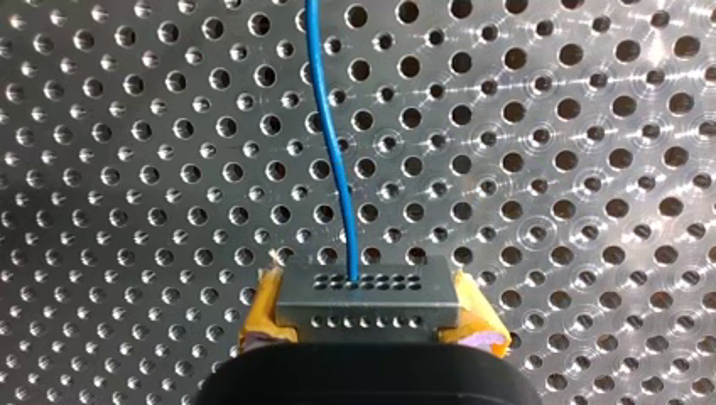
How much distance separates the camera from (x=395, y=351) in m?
0.08

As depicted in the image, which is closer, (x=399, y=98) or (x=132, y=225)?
(x=399, y=98)

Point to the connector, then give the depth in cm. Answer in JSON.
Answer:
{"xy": [368, 297], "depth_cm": 11.7}

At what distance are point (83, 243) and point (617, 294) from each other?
0.811ft

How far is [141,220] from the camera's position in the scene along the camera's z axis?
0.792ft

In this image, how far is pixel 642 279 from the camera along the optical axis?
0.697 ft

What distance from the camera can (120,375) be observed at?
26.9 cm

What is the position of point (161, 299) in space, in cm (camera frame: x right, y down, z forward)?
(-9.8, 4.1, 25.2)

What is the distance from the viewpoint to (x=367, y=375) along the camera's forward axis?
7.7 cm

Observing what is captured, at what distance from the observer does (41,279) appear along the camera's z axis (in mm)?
263

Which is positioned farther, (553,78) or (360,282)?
(553,78)

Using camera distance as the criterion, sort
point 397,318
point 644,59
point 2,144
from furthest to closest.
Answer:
point 2,144, point 644,59, point 397,318

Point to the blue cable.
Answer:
(333, 161)

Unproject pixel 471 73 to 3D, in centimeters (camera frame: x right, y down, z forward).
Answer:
(4.4, -5.6, 19.9)

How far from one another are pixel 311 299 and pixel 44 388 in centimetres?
24.3

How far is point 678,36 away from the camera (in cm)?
18.5

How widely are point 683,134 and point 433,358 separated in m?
0.17

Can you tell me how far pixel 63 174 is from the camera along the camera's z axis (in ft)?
0.79

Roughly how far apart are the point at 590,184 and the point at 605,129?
0.074 feet
